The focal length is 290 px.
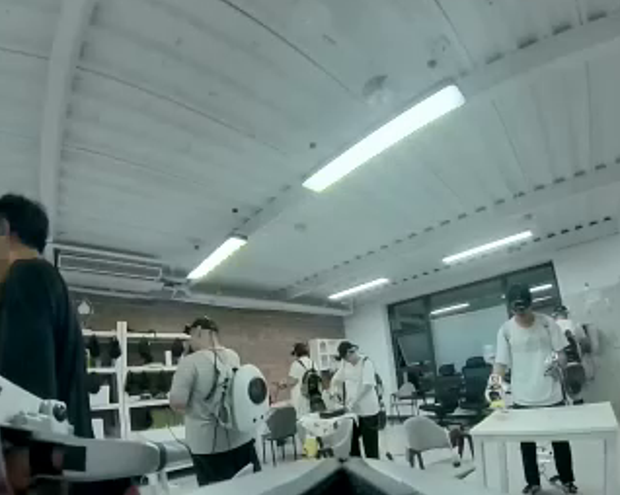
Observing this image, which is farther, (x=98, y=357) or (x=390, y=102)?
(x=98, y=357)

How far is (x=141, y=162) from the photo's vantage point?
2297mm

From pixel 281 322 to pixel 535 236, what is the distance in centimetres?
466.2

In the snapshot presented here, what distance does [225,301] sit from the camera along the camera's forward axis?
15.312 feet

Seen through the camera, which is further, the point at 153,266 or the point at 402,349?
the point at 402,349

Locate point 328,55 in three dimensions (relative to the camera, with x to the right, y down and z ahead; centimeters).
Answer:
(8.4, -113.3, 165.6)

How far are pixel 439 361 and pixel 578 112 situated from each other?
438.8 cm

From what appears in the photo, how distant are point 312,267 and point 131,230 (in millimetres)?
2657

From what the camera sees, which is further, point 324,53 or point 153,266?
point 153,266

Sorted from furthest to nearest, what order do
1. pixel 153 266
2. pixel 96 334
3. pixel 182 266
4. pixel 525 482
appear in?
1. pixel 182 266
2. pixel 153 266
3. pixel 96 334
4. pixel 525 482

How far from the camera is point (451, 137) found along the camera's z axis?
7.359 feet

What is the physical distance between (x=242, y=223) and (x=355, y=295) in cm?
292.3

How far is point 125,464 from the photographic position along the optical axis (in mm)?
148

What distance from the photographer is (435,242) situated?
3.679 metres

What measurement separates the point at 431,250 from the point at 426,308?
4.572 feet

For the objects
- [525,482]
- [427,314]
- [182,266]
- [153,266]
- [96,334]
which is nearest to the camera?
[525,482]

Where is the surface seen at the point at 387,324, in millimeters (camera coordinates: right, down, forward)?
(1444, 1421, 5254)

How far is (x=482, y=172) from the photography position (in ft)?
8.598

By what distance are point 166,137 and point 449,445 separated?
120.44 inches

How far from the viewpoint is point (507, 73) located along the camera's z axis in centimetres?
148.5

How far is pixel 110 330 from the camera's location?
3487mm

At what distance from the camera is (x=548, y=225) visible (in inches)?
142.20

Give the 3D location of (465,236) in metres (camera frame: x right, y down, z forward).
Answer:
(1.946, -0.199, 3.470)
